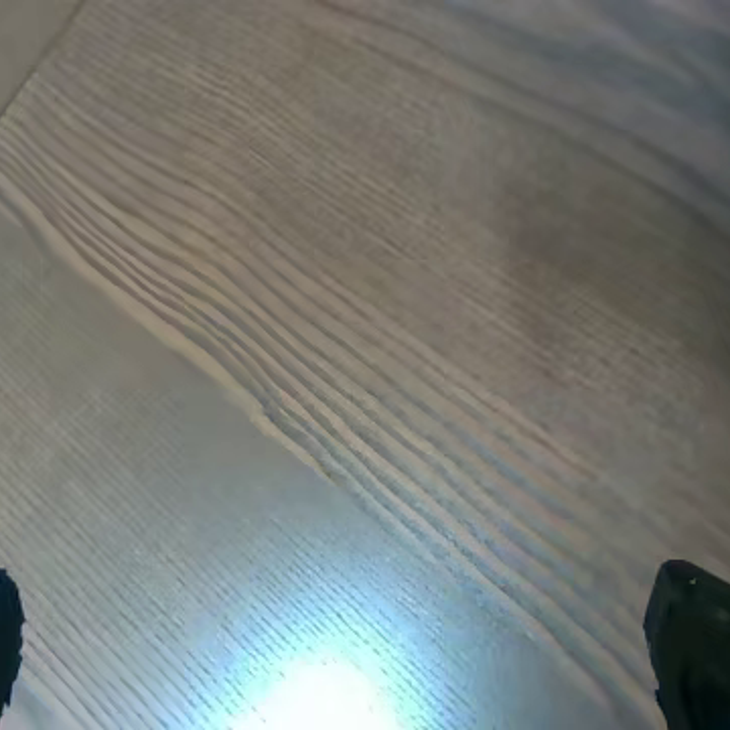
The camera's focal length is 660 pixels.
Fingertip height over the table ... 0.220 m.
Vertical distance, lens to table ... 0.316 m.
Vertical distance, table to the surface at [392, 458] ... 0.000 m.
